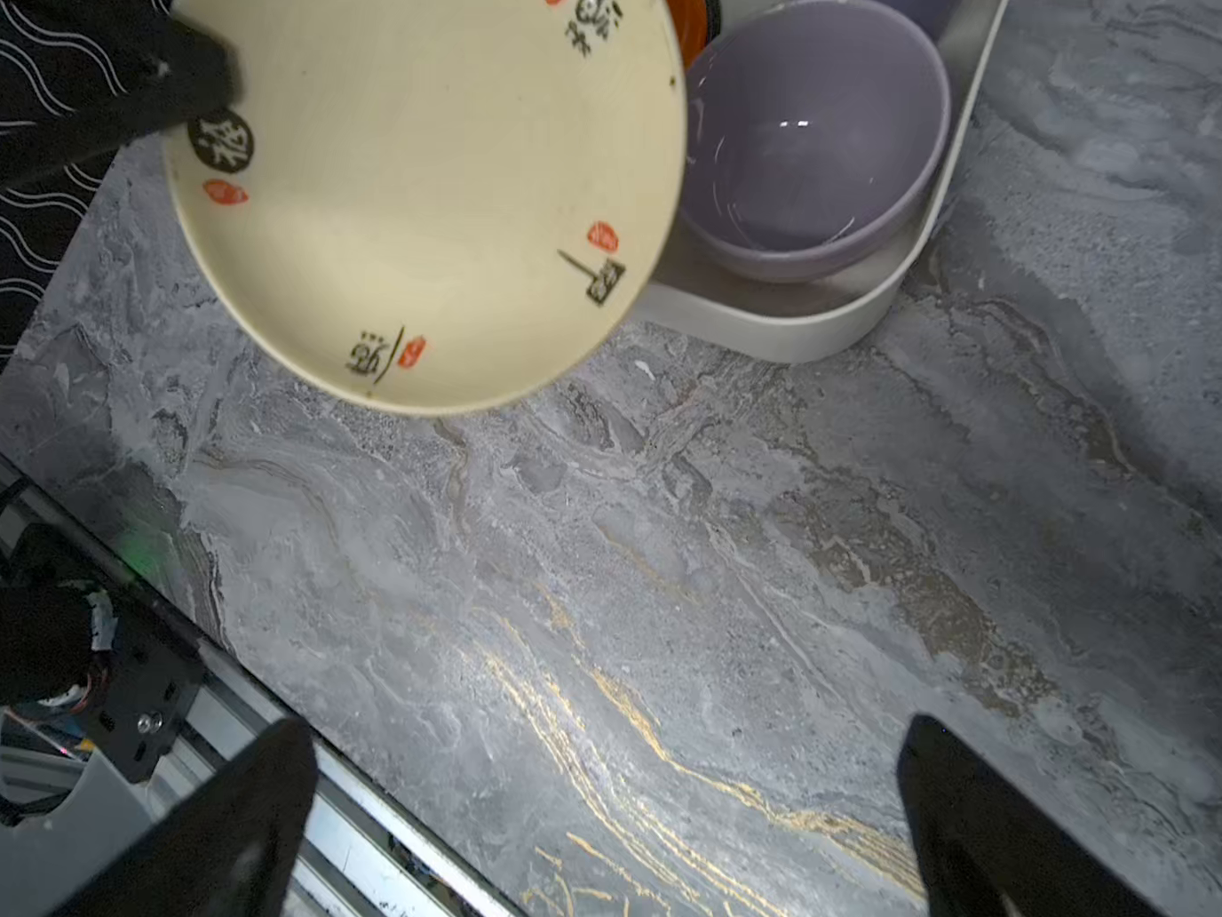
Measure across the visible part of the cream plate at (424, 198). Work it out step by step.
Physical size ≈ 16.0 cm
Opposite edges: (165, 153), (683, 153)
Size in the image = 683 − 165 = 518 px
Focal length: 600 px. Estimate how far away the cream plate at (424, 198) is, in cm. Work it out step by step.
Depth = focal length × physical size / size in the image = 600 × 16.0 / 518 = 18.5 cm
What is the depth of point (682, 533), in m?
0.289
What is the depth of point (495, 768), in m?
0.292
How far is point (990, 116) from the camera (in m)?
0.287
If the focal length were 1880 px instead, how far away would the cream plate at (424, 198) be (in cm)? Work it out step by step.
Depth = focal length × physical size / size in the image = 1880 × 16.0 / 518 = 58.1 cm
